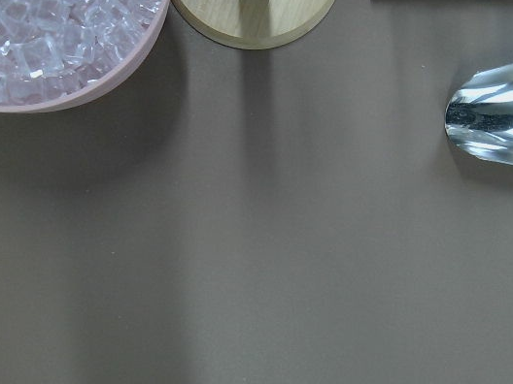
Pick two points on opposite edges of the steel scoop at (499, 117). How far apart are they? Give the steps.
Real size ≈ 7.7 cm
Opposite edges: (499, 67), (499, 163)
Apparent size = 163 - 67 = 96 px
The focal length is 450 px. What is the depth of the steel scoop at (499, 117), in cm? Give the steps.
Distance from the camera = focal length × real size / apparent size = 450 × 7.7 / 96 = 36.1 cm
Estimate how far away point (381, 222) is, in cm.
37.5
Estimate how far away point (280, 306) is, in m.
0.370
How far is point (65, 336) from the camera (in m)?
0.363
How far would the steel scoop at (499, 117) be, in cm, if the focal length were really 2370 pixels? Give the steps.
Distance from the camera = focal length × real size / apparent size = 2370 × 7.7 / 96 = 190.1 cm
